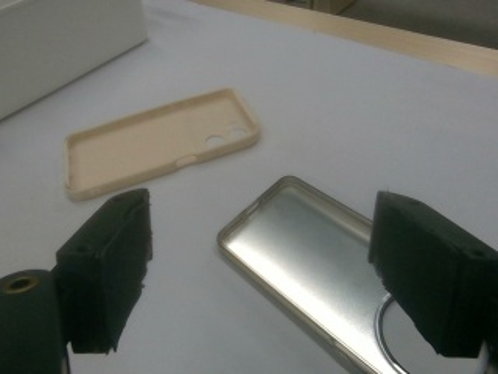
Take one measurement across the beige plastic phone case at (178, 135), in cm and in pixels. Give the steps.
Actual size ≈ 17.1 cm
Opposite edges: (65, 170), (251, 113)
Apparent size = √((251 - 65)² + (170 - 113)²) = 195 px
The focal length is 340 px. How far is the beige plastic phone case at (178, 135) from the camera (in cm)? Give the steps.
Depth = focal length · actual size / apparent size = 340 · 17.1 / 195 = 29.8 cm
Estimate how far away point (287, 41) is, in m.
0.402
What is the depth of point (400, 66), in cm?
34.2
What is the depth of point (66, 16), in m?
0.350
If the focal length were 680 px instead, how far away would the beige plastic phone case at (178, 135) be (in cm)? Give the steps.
Depth = focal length · actual size / apparent size = 680 · 17.1 / 195 = 59.6 cm
